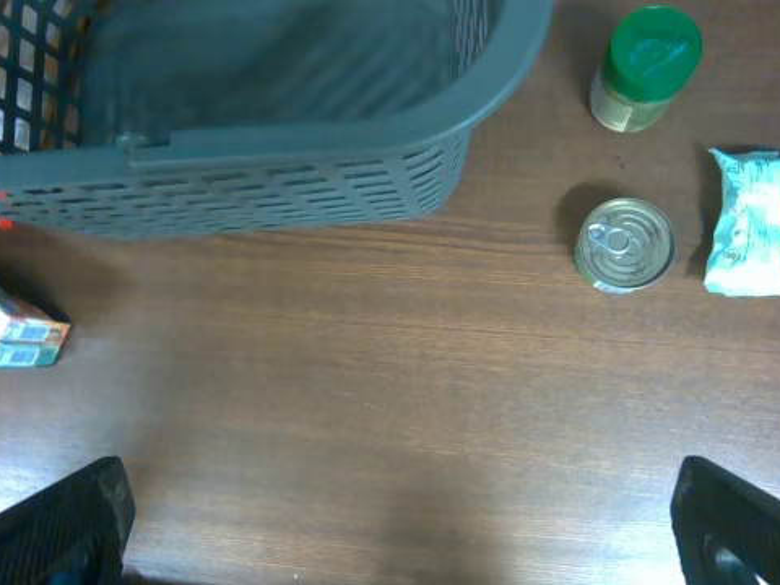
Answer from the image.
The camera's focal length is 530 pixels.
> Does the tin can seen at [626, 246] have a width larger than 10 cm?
No
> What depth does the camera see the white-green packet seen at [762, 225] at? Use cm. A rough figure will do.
It's 42 cm away.
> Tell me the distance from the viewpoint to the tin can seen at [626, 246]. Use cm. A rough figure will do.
Roughly 43 cm.
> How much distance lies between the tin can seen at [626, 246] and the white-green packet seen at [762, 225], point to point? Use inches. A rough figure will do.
Around 4 in, point to point.
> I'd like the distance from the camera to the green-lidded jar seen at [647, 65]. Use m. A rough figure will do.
It's roughly 0.39 m from the lens.
